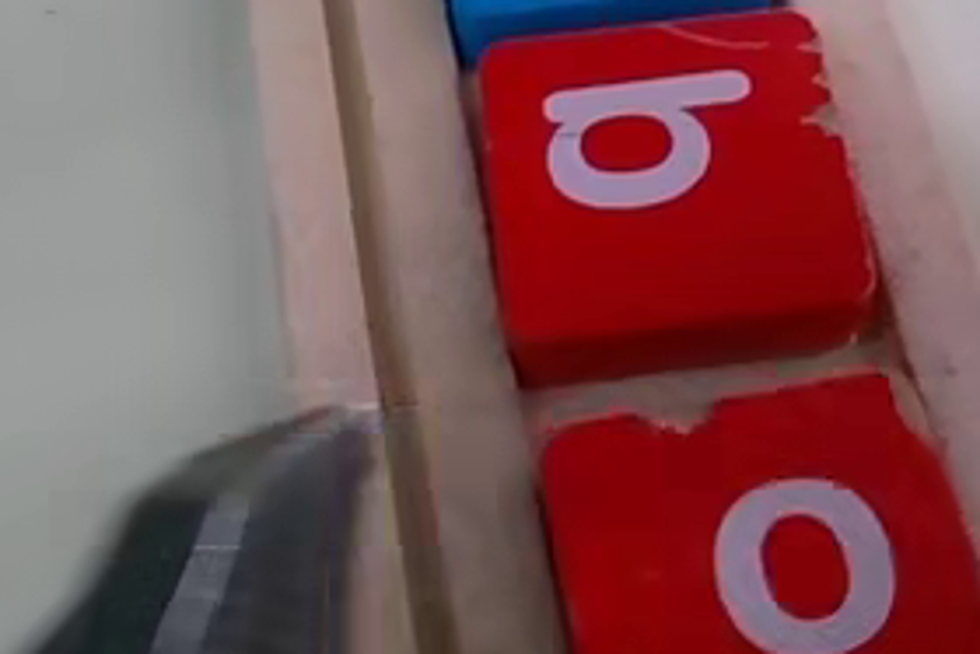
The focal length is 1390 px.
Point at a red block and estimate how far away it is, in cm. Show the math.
Position in the image: (771, 585)
Opposite edges: (572, 634), (973, 553)
Size in pixels = √((973 − 572)² + (634 − 553)²) = 409 px
True size ≈ 3.1 cm
Distance from the camera = focal length × true size ÷ size in pixels = 1390 × 3.1 ÷ 409 = 10.5 cm
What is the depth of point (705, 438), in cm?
10.8
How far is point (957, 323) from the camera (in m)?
0.121
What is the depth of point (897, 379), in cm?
11.8
